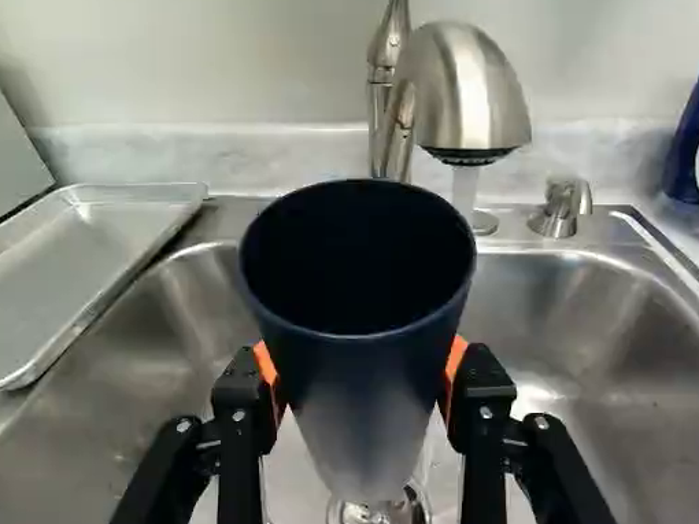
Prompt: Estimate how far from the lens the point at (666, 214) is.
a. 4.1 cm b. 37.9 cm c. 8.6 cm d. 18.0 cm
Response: b

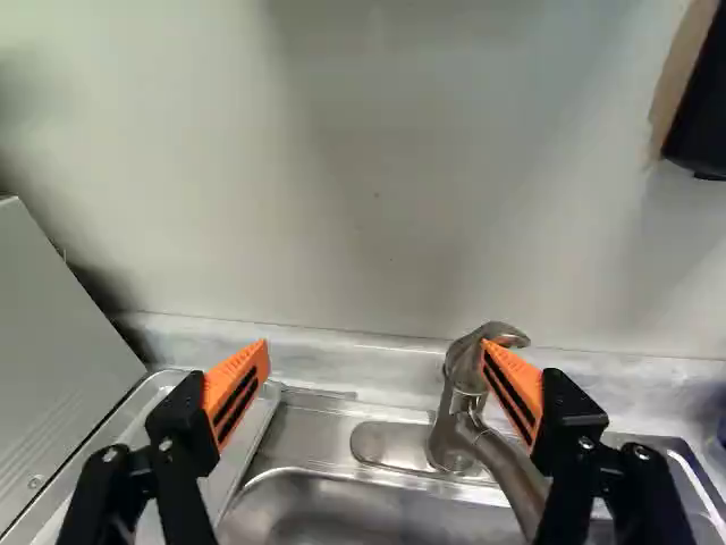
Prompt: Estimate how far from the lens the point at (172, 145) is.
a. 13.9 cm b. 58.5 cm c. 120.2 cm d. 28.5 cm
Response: d

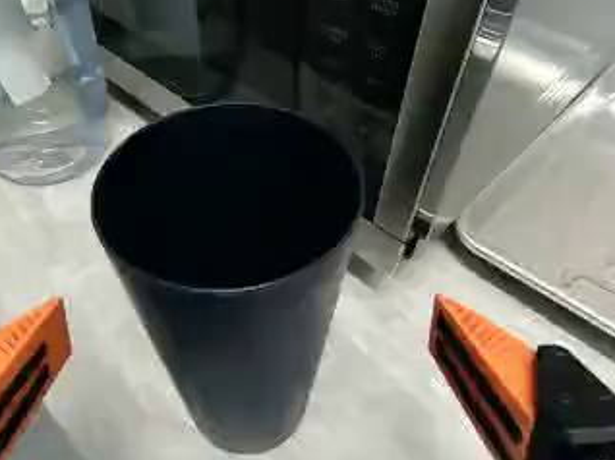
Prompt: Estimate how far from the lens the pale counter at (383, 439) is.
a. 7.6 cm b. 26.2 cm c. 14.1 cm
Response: b

